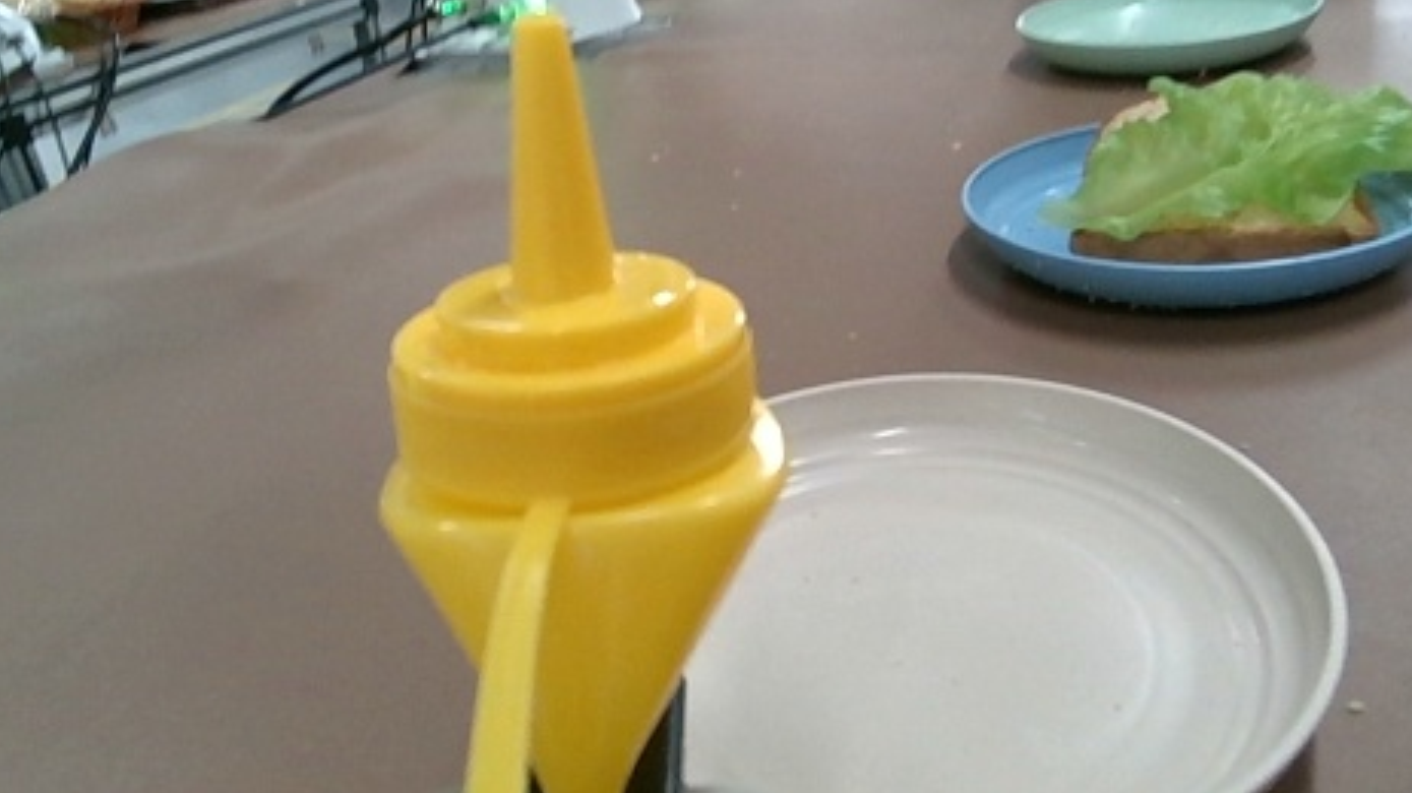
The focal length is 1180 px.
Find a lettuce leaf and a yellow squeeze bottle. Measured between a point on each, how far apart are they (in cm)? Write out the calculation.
Lettuce leaf: at (1276, 141), depth ≈ 50.8 cm
Yellow squeeze bottle: at (584, 483), depth ≈ 11.8 cm
Gap across the image ≈ 27.6 cm
Depth gap = 50.8 - 11.8 = 39.0 cm
Straight-line distance = sqrt(gap across the image^2 + depth gap^2) = sqrt(27.6^2 + 39.0^2) = 47.8 cm
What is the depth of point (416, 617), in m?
0.349
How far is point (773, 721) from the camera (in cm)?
28.3
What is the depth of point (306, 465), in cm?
44.6
